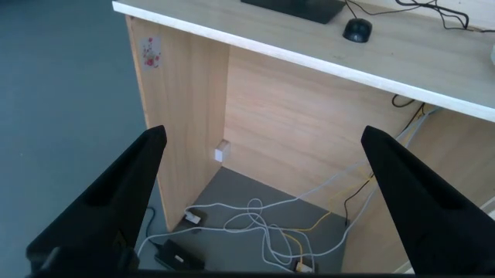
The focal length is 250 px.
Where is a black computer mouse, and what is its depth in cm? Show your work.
Pixel: (356, 34)
Endpoints: (346, 26), (370, 34)
Span in pixels = sqrt((370 - 346)^2 + (34 - 26)^2) = 25 px
Actual span: about 4.7 cm
Depth = focal length * actual span / span in pixels = 250 * 4.7 / 25 = 47.0 cm
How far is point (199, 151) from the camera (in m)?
1.11
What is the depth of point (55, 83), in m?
1.76
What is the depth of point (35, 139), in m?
1.52
